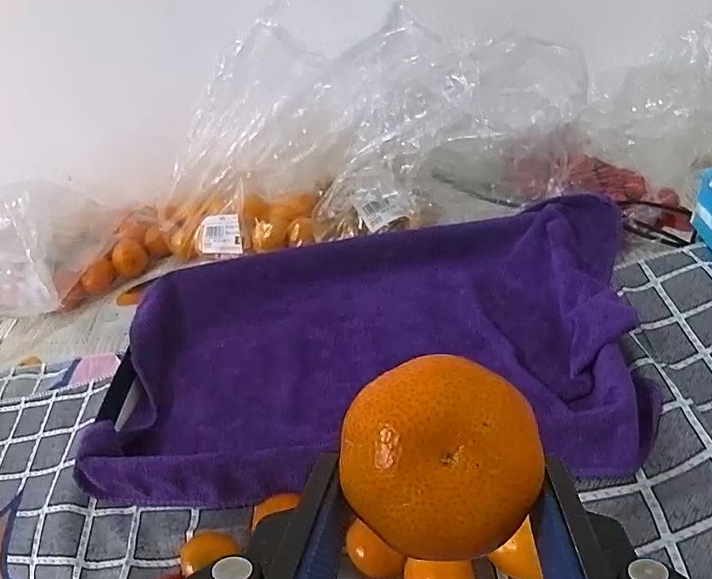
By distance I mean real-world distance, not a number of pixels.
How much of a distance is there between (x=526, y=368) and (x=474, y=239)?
0.13 meters

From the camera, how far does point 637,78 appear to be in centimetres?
46.1

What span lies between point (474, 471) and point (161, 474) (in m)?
0.25

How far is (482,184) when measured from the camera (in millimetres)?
443

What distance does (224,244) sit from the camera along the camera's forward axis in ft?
1.68

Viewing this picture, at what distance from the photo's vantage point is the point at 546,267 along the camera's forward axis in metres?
0.37

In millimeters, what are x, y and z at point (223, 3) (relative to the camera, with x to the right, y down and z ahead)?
(-144, -290, 483)

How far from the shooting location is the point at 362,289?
425mm

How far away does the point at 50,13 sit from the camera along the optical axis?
0.48 m

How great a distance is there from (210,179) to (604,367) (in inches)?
15.82

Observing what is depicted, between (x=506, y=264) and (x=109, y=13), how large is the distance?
1.598 feet

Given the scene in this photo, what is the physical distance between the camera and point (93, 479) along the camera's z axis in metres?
0.29

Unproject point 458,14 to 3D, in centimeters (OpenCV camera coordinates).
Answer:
(9.2, -27.6, 48.0)

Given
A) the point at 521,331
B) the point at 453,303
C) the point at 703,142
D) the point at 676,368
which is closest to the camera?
the point at 676,368

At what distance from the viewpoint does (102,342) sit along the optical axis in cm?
46.1

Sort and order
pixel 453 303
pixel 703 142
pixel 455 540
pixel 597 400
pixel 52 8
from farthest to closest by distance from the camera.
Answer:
pixel 52 8 → pixel 703 142 → pixel 453 303 → pixel 597 400 → pixel 455 540

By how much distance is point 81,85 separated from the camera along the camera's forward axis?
1.743ft

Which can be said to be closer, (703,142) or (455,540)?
(455,540)

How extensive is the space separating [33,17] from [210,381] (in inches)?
18.87

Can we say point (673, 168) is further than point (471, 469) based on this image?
Yes

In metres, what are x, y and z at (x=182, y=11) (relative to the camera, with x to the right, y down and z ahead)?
(-0.189, -0.288, 0.488)

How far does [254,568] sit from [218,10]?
544 millimetres

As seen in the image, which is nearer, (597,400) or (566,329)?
(597,400)
